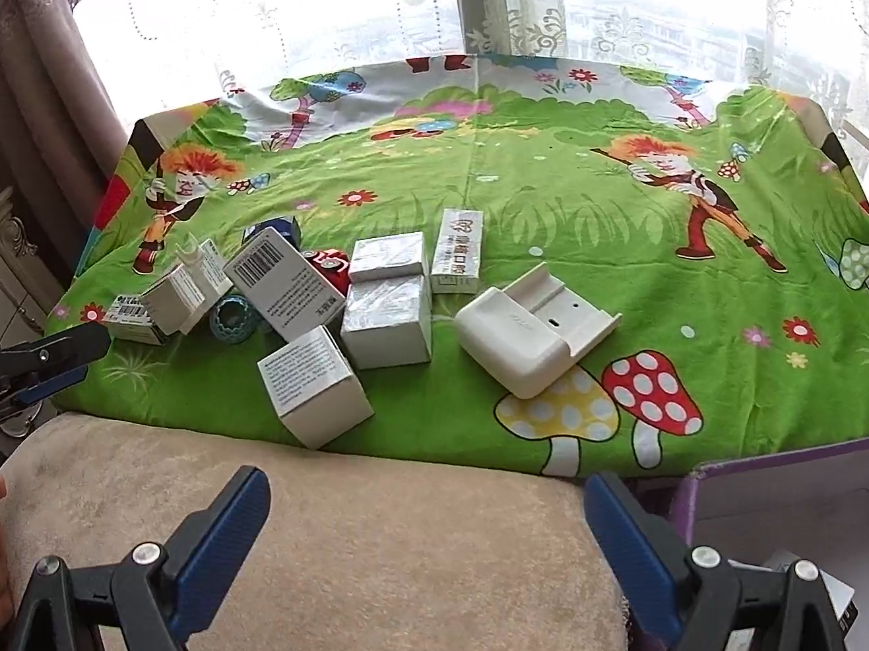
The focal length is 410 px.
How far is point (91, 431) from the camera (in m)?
0.21
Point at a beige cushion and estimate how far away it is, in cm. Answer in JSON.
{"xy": [416, 630], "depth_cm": 10.6}
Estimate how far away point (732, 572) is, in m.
0.06
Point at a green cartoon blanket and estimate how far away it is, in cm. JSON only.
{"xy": [687, 204], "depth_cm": 29.7}
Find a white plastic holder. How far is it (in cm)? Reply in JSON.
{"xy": [526, 332], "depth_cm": 20.4}
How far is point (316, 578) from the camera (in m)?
0.12
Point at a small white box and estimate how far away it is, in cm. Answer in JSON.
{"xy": [317, 394], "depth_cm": 18.1}
